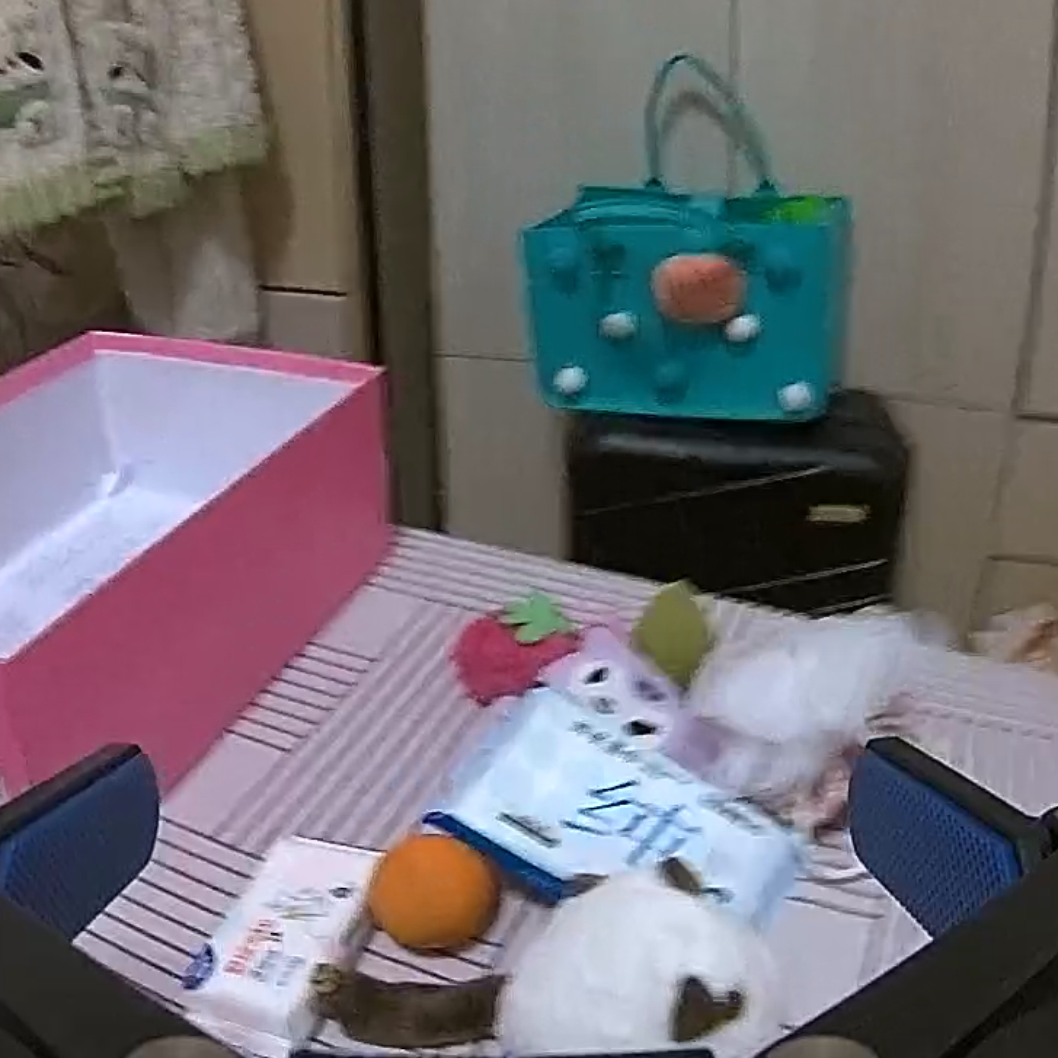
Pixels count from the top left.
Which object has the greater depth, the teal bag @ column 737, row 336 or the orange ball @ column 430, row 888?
teal bag
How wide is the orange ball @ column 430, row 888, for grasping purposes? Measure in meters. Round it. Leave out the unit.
0.04
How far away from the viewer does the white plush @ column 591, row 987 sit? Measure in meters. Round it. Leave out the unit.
0.28
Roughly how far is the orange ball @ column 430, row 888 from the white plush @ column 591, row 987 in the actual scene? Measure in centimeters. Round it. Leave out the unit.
9
